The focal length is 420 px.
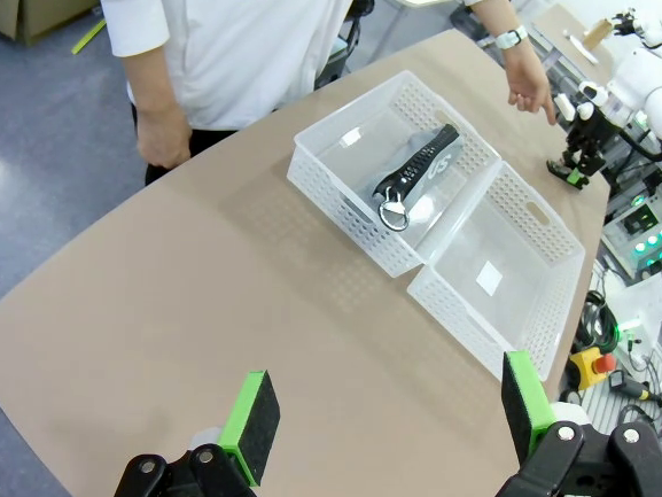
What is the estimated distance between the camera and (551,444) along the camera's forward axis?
0.265ft

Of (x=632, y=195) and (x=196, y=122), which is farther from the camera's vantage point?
(x=632, y=195)

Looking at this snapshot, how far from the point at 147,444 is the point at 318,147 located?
1.345 ft

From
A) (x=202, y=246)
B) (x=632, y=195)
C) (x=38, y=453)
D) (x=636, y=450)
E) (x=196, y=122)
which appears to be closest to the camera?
(x=636, y=450)

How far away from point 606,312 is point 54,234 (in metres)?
1.679

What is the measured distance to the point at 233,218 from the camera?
1.564ft

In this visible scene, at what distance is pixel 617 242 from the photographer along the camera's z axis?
235.0cm

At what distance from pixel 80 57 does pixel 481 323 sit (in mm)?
1989

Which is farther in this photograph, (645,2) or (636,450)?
(645,2)

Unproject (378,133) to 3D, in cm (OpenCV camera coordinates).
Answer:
(7.3, -18.1, 63.6)

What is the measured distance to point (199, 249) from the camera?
0.443 meters

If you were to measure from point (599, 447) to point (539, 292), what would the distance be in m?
0.612

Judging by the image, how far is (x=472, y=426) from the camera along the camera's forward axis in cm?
47.0

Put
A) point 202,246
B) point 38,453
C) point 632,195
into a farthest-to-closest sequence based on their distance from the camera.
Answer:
point 632,195, point 202,246, point 38,453

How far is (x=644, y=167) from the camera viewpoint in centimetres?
210.1

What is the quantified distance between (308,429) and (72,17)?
227.7cm

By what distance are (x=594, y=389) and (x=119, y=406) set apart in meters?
0.922

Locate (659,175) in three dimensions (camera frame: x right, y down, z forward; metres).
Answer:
(1.968, -0.458, 1.926)

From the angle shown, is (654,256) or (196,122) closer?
(196,122)

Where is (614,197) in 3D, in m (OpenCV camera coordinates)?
(1.828, -0.338, 2.246)

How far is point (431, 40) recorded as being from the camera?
2.860ft

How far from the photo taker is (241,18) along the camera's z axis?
1.523 feet

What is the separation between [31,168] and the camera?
1266 mm
